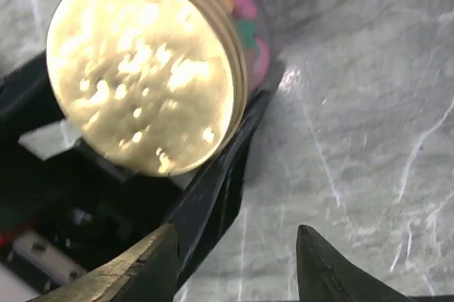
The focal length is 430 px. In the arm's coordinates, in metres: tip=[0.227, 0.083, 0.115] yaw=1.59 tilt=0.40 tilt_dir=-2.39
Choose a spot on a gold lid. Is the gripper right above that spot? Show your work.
Gold lid: pixel (141, 68)
Where the gripper would land: (296, 114)
Gap right in the image ≈ -0.048 m
Gap up in the image ≈ 0.044 m
Image right, in the arm's axes = (cos(yaw), sin(yaw)) = (cos(1.59), sin(1.59)) = (-0.019, 1.000)
Image up, in the arm's axes = (-sin(yaw), cos(yaw)) = (-1.000, -0.019)
Move = gap right * image right + gap up * image up = -0.048 * (-0.019, 1.000) + 0.044 * (-1.000, -0.019) = (-0.043, -0.049) m
New position = tip + move = (0.227, 0.083) + (-0.043, -0.049) = (0.184, 0.034) m
Distance to move = sqrt((-0.043)^2 + (-0.049)^2) = 0.065 m
Lined up (within 0.02 m)? 0.065 >= 0.02, so no
